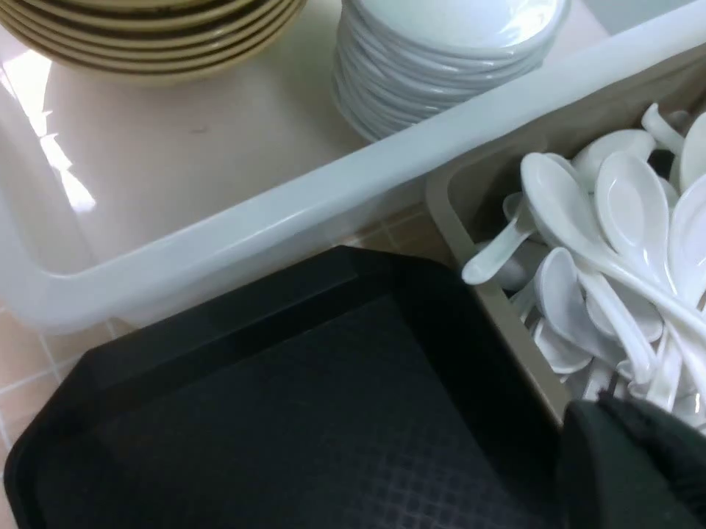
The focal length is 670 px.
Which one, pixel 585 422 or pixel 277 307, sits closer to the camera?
pixel 585 422

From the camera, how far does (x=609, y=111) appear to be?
43.0cm

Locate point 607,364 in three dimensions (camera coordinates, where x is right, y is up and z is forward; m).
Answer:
(0.150, -0.059, 0.389)

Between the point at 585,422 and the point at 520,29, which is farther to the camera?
the point at 520,29

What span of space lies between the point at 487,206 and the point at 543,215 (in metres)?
0.06

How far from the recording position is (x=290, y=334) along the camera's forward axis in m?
0.43

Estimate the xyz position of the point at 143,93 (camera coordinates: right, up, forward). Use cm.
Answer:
(-15.3, 12.5, 49.5)

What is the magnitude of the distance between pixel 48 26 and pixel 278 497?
298 millimetres

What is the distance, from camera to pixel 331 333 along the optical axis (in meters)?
0.44

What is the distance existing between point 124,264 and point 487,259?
0.625ft

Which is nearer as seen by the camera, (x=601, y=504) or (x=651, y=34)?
(x=601, y=504)

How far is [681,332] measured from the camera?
0.36 metres

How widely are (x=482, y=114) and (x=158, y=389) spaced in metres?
0.25

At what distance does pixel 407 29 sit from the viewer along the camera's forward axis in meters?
0.36

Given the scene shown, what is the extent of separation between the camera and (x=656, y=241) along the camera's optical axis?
15.42 inches

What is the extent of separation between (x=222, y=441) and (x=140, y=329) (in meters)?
0.08

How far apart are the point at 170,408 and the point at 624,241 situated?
290 mm

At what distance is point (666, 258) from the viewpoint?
388mm

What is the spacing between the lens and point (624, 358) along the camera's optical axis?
1.261 feet

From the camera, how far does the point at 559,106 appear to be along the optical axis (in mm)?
370

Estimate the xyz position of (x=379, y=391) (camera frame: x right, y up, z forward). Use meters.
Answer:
(0.017, -0.082, 0.429)
